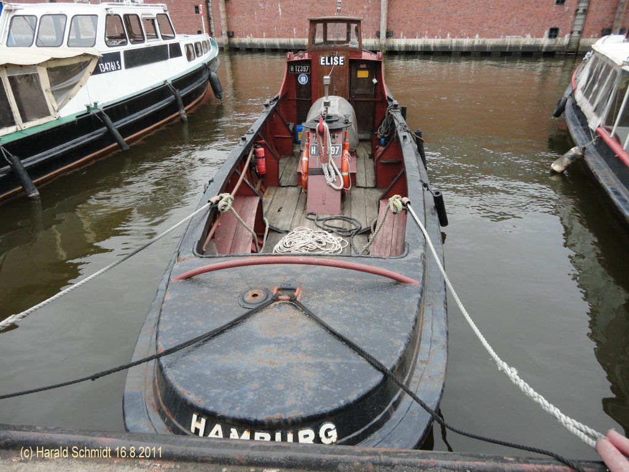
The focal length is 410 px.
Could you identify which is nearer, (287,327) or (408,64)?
(287,327)

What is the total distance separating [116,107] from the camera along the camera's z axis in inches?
374

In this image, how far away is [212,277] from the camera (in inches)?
114

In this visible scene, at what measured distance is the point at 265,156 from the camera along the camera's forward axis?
22.0 ft

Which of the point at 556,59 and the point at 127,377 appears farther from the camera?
the point at 556,59

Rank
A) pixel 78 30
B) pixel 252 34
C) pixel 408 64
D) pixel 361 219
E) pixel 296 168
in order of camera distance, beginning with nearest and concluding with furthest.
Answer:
pixel 361 219
pixel 296 168
pixel 78 30
pixel 408 64
pixel 252 34

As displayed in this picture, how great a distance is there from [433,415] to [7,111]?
8.32 m

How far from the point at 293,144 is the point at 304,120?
65 cm

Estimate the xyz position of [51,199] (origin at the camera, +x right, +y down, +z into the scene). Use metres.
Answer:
(-4.68, -0.65, 7.35)

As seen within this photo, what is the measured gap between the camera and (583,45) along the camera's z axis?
2245 centimetres

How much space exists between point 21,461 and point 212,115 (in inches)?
489

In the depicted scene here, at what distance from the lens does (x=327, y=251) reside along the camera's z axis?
4449mm

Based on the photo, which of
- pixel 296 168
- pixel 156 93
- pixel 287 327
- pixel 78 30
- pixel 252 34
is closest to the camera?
pixel 287 327

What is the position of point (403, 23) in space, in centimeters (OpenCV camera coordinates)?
(525, -1260, 2444)

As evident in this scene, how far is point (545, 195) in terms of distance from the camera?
24.3 feet

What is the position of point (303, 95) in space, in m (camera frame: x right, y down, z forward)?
(-0.22, -2.92, 8.58)

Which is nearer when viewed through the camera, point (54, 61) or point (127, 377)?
point (127, 377)

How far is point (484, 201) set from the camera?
7.19 m

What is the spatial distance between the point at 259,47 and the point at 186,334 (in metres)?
27.5

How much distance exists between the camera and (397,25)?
968 inches

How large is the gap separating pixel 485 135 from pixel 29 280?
10157 millimetres

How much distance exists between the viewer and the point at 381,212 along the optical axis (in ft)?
17.9

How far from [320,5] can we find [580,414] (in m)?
26.2
